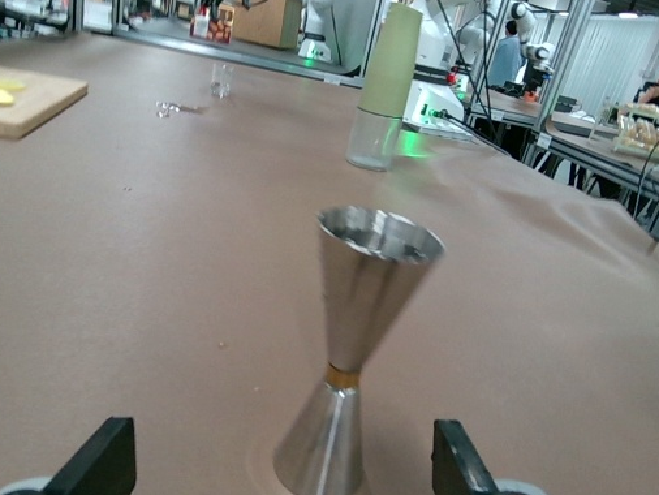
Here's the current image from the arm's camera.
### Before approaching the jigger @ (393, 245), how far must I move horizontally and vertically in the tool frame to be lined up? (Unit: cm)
Shift 4.0 cm right and 5.6 cm up.

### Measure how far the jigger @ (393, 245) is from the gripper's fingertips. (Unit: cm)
Close to 7.9 cm.

